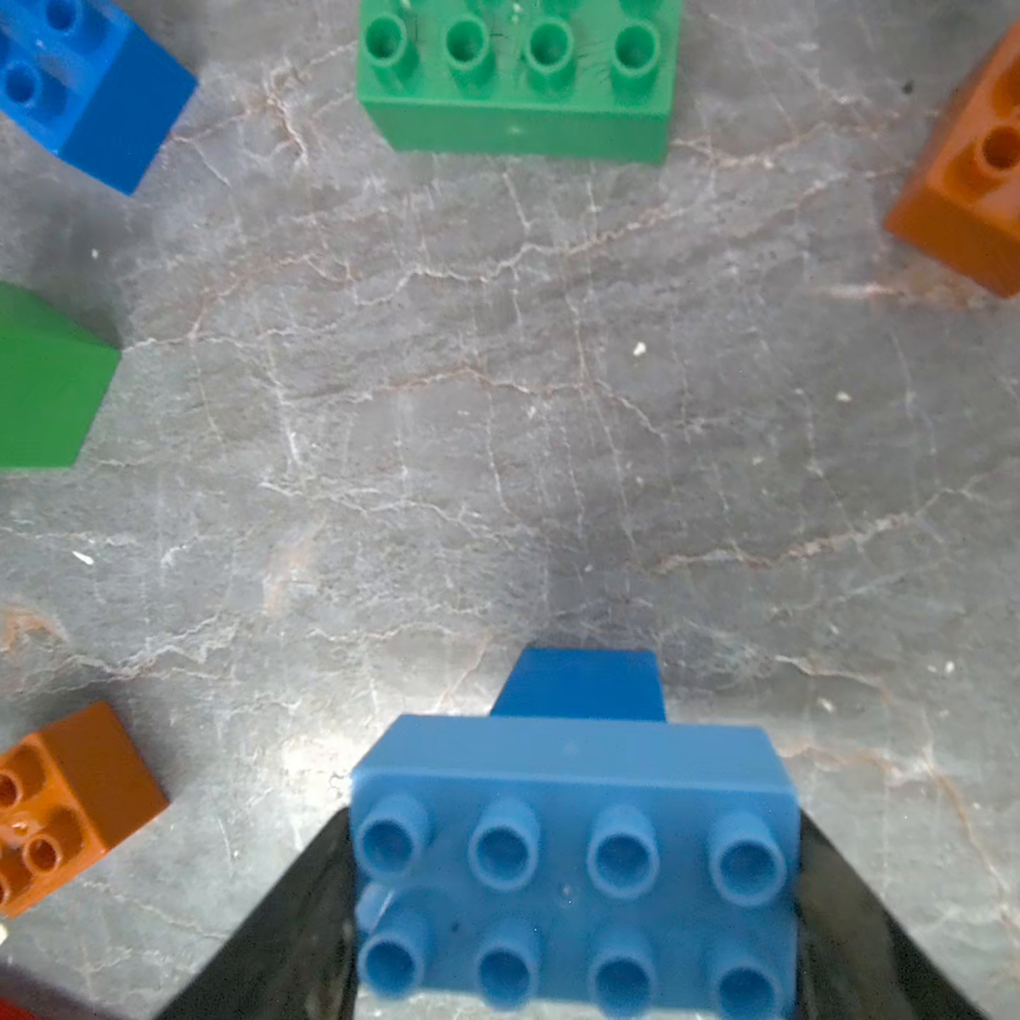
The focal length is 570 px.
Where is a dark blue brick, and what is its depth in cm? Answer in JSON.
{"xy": [578, 684], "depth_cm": 12.2}
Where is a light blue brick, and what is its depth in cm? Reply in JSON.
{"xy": [575, 864], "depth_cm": 8.1}
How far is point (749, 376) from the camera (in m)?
0.13
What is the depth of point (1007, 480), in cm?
12.6
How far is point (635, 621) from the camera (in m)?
0.14
